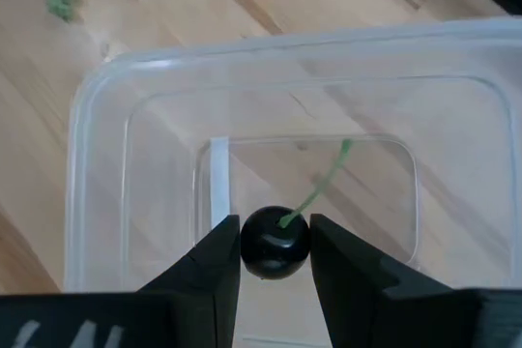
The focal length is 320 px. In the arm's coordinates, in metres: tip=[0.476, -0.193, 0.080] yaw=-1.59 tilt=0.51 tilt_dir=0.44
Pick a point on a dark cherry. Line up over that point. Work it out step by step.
Dark cherry: pixel (275, 246)
Going straight down, the gripper lands at: (279, 228)
Error right in the image ≈ 0.000 m
Error up in the image ≈ -0.005 m
Image right, in the arm's axes = (cos(yaw), sin(yaw)) = (cos(-1.59), sin(-1.59)) = (-0.019, -1.000)
Image up, in the arm's axes = (-sin(yaw), cos(yaw)) = (1.000, -0.019)
Move = error right * image right + error up * image up = 0.000 * (-0.019, -1.000) + (-0.005) * (1.000, -0.019) = (-0.005, 0.000) m
New position = tip + move = (0.476, -0.193) + (-0.005, 0.000) = (0.471, -0.193) m
Length of the move = sqrt((-0.005)^2 + 0.000^2) = 0.005 m
Lined up to begin with (within 0.02 m)? 0.005 < 0.02, so yes
